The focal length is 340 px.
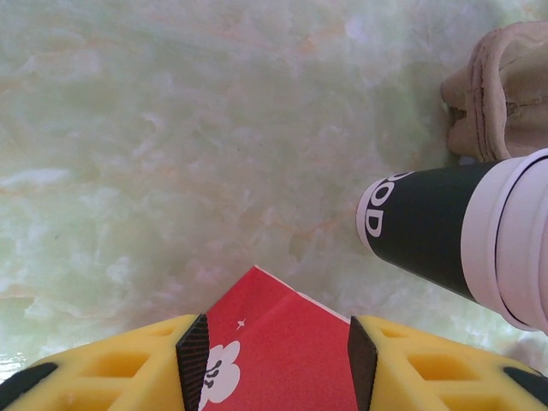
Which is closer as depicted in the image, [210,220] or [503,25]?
[210,220]

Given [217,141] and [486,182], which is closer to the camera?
[486,182]

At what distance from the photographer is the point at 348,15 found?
0.232m

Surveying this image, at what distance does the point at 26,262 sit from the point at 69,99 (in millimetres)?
85

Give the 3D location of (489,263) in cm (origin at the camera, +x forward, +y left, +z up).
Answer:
(14.4, -9.3, -2.5)

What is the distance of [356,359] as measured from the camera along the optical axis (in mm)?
87

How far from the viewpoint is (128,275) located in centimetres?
18.7

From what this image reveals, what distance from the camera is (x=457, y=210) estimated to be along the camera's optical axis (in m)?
0.164

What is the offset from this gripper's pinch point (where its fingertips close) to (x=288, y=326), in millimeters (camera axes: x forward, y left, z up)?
(57, -6, -25)

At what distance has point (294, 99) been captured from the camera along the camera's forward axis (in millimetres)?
220

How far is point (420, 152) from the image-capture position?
0.269 meters

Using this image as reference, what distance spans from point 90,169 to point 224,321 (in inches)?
4.30

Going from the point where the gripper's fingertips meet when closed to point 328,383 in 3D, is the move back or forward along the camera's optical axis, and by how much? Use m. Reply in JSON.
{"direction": "forward", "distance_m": 0.020}

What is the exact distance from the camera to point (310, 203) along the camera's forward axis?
0.231 meters

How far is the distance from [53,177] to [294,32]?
0.165 meters

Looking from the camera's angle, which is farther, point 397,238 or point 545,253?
point 397,238

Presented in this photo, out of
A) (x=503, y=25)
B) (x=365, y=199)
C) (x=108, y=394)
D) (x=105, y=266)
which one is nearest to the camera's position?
(x=108, y=394)

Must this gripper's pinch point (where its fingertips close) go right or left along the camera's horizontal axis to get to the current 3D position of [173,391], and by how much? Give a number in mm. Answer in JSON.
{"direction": "left", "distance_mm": 21}

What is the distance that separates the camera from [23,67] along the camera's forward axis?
16.0cm

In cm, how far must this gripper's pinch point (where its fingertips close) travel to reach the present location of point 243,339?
8.0

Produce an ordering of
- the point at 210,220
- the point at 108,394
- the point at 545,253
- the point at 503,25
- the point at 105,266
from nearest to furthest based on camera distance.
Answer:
the point at 108,394
the point at 545,253
the point at 105,266
the point at 210,220
the point at 503,25

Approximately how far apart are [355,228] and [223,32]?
157mm

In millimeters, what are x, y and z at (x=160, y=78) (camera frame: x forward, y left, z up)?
(186, 63, 70)

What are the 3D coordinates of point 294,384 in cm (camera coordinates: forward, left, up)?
(12.4, -0.7, -6.6)

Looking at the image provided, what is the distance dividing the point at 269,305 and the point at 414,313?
0.539ft

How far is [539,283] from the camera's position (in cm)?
12.8

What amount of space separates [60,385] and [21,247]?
14.1 centimetres
